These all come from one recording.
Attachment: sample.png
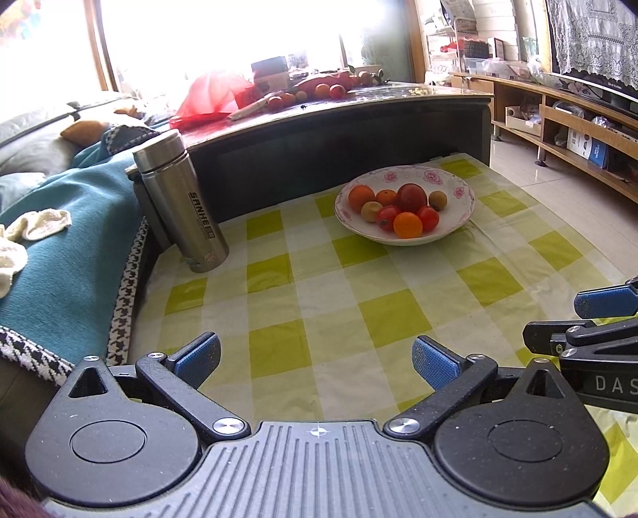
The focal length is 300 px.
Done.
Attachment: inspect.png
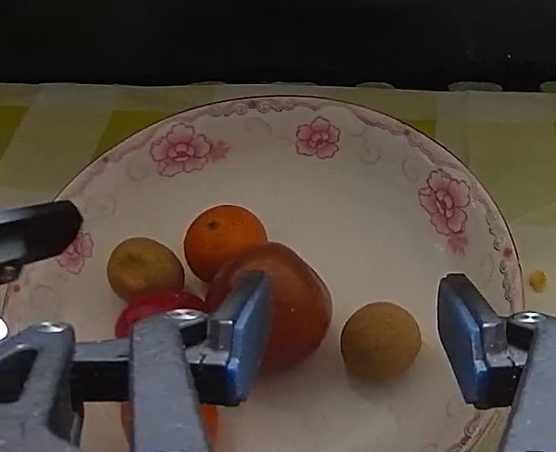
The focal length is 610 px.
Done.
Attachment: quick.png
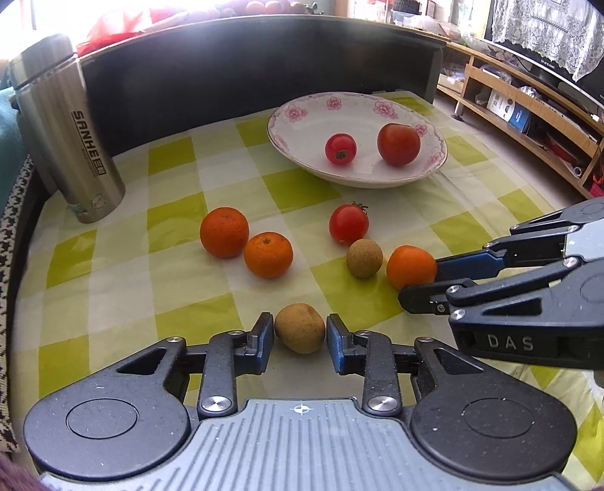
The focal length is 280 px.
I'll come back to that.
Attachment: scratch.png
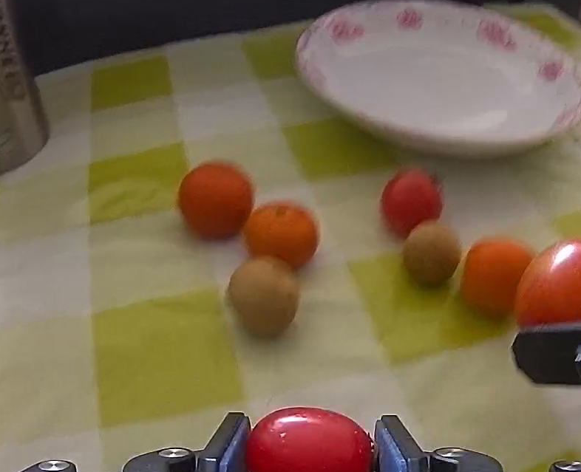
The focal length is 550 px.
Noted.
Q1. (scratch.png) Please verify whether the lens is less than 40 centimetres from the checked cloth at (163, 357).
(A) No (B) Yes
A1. B

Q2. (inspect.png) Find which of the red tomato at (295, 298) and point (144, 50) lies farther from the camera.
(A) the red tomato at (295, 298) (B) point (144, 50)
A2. B

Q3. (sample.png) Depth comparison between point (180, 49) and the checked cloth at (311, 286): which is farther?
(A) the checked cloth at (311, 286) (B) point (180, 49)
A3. B

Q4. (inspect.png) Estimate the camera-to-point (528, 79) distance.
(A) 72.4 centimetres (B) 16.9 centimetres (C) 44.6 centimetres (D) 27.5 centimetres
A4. D

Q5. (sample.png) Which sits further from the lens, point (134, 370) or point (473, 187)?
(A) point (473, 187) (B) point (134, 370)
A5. A

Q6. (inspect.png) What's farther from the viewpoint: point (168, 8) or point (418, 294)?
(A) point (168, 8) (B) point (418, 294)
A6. A

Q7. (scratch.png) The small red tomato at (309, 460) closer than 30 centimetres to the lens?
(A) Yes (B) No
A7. A

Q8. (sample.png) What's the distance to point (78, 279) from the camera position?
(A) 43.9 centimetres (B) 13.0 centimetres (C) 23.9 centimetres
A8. C

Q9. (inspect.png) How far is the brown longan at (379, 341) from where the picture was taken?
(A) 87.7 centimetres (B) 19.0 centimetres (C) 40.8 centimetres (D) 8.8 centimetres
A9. B

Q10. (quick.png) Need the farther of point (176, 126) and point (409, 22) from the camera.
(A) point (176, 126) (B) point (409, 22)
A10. B

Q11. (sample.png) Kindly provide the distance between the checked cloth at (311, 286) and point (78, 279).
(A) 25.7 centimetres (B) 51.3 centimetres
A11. A

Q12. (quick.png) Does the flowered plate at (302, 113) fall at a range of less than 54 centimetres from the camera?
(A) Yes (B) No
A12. A

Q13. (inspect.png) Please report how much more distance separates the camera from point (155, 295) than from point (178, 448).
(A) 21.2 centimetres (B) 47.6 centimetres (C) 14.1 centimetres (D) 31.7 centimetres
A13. C

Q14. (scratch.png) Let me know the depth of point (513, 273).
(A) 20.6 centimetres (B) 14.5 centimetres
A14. A

